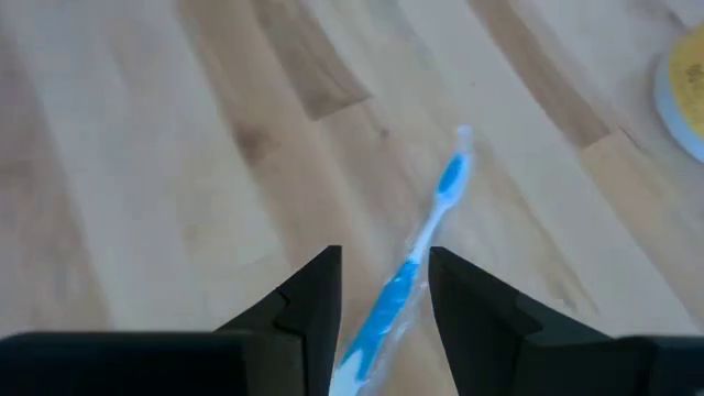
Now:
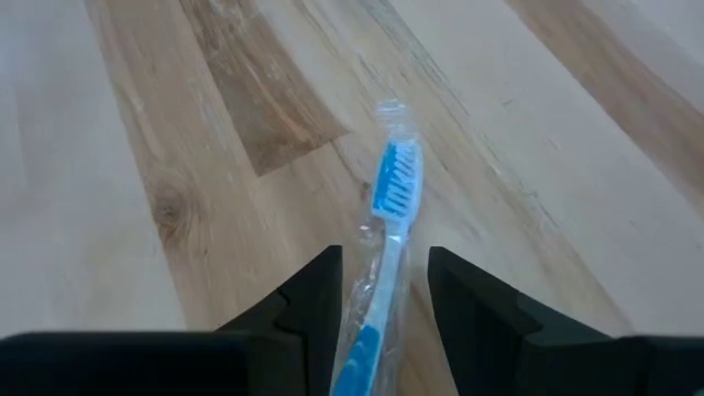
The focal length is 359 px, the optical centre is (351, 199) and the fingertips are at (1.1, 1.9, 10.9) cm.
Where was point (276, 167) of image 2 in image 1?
[324, 116]
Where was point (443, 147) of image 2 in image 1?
[434, 110]
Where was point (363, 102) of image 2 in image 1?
[381, 76]
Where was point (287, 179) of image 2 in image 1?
[332, 124]
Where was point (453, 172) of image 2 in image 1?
[439, 125]
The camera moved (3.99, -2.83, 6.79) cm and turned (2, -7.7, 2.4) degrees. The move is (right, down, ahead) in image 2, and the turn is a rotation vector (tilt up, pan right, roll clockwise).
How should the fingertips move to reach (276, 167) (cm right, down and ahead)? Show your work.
Match in image 1: (324, 116)
Lens distortion: small
Corrected for the turn = (324, 116) rotated by (-2, 7.7, -2.4) degrees = (369, 129)
Parallax in x = 369 - 276 = 93 px
Pixels from centre = 369 - 351 = 18 px
Depth = (focal length × move right - pixels from centre × move ahead) / parallax = (359 × 3.99 - 18 × 6.79) / 93 = (1432.41 - 122.22) / 93 = 1310.19 / 93 = 14.1 cm
Right of the camera = (x - centre x) × depth / focal length = (276 - 351) × 14.1 / 359 = -2.9 cm
Down from the camera = (y - centre y) × depth / focal length = (167 - 199) × 14.1 / 359 = -1.3 cm
Offset = (right, down, depth) - fingertips = (-2.9, -1.3, 14.1) - (1.1, 1.9, 10.9) = (-4.0, -3.2, 3.2) cm
Between the fingers? no
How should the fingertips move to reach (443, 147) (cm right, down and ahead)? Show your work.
Match in image 1: (434, 110)
Lens distortion: small
Corrected for the turn = (434, 110) rotated by (-2, 7.7, -2.4) degrees = (482, 115)
Parallax in x = 482 - 443 = 39 px
Pixels from centre = 482 - 351 = 131 px
Depth = (focal length × move right - pixels from centre × move ahead) / parallax = (359 × 3.99 - 131 × 6.79) / 39 = (1432.41 - 889.49) / 39 = 542.92 / 39 = 13.9 cm
Right of the camera = (x - centre x) × depth / focal length = (443 - 351) × 13.9 / 359 = 3.6 cm
Down from the camera = (y - centre y) × depth / focal length = (147 - 199) × 13.9 / 359 = -2.0 cm
Offset = (right, down, depth) - fingertips = (3.6, -2.0, 13.9) - (1.1, 1.9, 10.9) = (2.5, -3.9, 3.0) cm
Between the fingers? no
